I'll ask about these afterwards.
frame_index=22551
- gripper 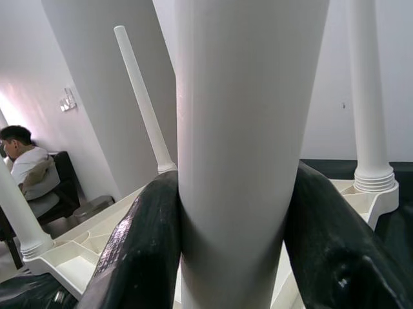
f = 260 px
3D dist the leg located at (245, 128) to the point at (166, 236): 3.1cm
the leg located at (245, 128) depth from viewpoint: 6.0cm
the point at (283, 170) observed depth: 6.5cm
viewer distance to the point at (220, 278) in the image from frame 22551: 7.2cm
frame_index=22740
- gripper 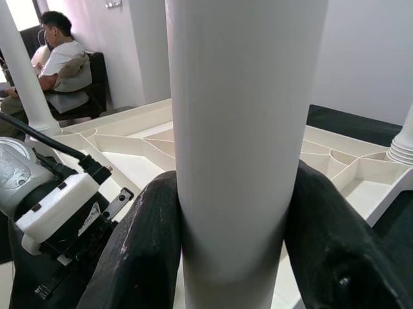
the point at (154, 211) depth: 6.4cm
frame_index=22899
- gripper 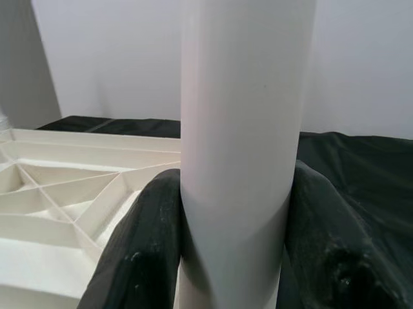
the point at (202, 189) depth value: 6.7cm
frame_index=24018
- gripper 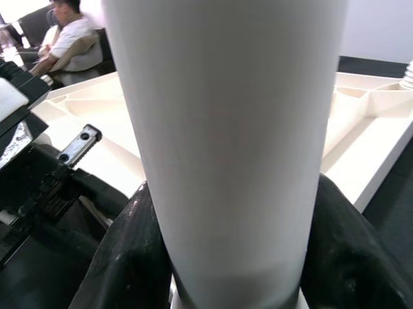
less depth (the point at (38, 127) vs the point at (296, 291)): the point at (296, 291)
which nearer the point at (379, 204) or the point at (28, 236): the point at (28, 236)
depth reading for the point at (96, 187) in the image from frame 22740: 19.8cm
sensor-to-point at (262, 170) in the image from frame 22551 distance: 6.2cm
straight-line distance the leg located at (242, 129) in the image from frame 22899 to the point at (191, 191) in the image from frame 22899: 2.2cm
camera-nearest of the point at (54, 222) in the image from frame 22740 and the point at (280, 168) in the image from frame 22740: the point at (280, 168) in the image from frame 22740
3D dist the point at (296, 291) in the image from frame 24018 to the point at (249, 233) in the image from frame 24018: 2.5cm
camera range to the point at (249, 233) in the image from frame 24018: 5.2cm
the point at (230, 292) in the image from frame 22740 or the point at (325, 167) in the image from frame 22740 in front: the point at (230, 292) in the image from frame 22740
